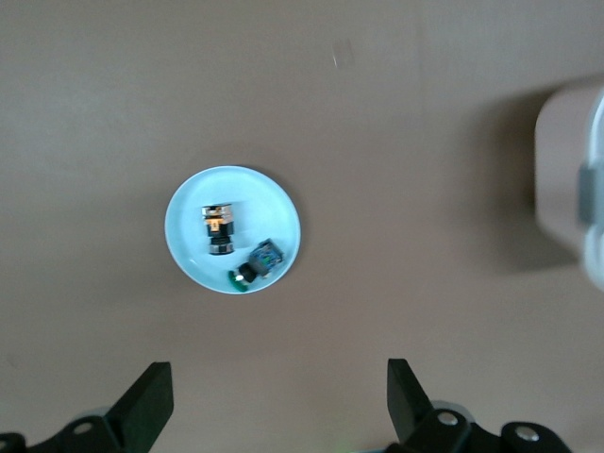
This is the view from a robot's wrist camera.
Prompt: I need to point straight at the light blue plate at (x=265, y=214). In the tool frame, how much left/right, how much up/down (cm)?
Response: In the gripper's own frame, pointing the fingers straight at the light blue plate at (x=265, y=214) calls for a shift of 4.5 cm left and 5.4 cm up.

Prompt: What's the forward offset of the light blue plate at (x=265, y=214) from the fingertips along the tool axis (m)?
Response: The light blue plate at (x=265, y=214) is 0.350 m ahead.

